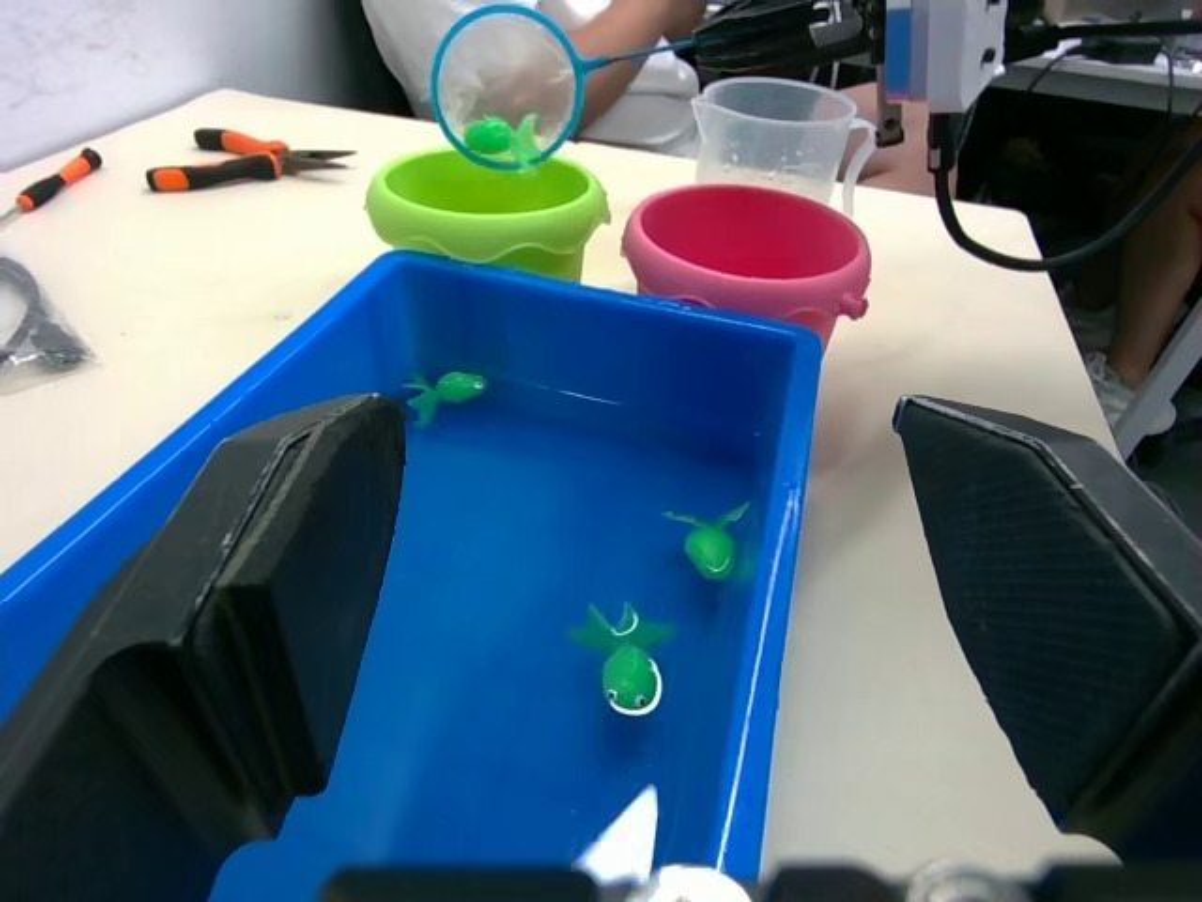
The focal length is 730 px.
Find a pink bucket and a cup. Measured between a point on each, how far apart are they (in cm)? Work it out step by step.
Pink bucket: pixel (744, 248), depth ≈ 36.2 cm
Cup: pixel (774, 132), depth ≈ 37.4 cm
Gap across the image ≈ 6.7 cm
Depth gap = 37.4 - 36.2 = 1.2 cm
Straight-line distance = √(gap across the image² + depth gap²) = √(6.7² + 1.2²) = 6.8 cm
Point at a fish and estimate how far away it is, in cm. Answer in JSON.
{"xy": [631, 681], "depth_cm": 21.3}
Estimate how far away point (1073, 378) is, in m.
0.403
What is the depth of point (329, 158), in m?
0.597
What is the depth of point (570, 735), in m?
0.214
